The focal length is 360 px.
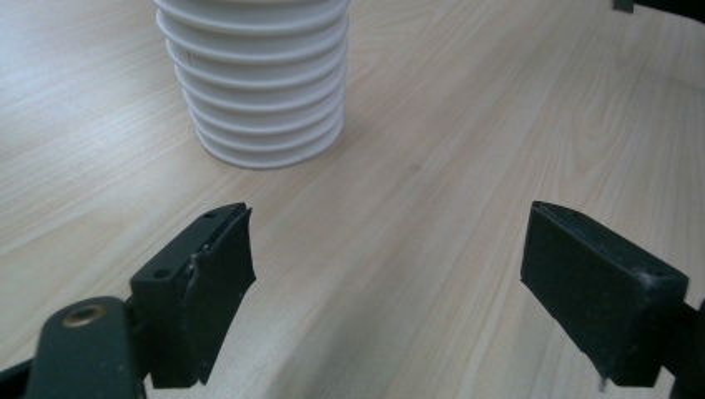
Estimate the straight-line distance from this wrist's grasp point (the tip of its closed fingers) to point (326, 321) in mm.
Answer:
54

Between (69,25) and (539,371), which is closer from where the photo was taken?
(539,371)

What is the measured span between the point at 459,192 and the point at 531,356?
0.280 ft

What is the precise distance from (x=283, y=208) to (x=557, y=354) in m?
0.133

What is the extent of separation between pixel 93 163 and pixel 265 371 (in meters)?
0.144

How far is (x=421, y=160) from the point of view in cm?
20.7

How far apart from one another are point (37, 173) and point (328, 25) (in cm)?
16.3

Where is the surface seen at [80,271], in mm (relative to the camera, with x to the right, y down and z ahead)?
(-113, 30, 149)

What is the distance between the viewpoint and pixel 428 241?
17.1 centimetres

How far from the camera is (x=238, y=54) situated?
0.478 feet

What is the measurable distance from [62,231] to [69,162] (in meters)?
0.047

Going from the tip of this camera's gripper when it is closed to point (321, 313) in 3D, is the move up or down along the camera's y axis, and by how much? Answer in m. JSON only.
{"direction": "down", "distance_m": 0.038}

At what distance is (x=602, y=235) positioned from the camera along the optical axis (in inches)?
3.01

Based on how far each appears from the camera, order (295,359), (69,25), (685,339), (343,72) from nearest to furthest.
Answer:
(685,339)
(295,359)
(343,72)
(69,25)

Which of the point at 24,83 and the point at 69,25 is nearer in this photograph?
the point at 24,83

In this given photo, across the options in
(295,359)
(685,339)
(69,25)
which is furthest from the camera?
(69,25)

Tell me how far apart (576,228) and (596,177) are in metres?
0.160

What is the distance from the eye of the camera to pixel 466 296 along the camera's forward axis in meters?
0.154

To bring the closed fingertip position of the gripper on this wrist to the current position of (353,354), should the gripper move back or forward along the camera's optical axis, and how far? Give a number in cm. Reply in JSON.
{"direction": "forward", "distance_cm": 2.2}

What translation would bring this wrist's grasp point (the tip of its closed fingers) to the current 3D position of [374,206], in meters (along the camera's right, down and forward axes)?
(0.002, -0.004, 0.069)

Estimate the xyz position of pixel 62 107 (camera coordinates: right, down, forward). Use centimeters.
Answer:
(-17.4, -5.6, 21.5)

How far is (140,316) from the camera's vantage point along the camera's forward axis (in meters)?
0.065

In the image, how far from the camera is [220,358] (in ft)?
0.433

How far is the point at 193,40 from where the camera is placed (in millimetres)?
144

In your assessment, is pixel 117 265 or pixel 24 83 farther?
pixel 24 83

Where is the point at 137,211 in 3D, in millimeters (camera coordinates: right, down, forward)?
(-103, 6, 171)

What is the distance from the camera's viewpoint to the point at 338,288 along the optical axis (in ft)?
0.502
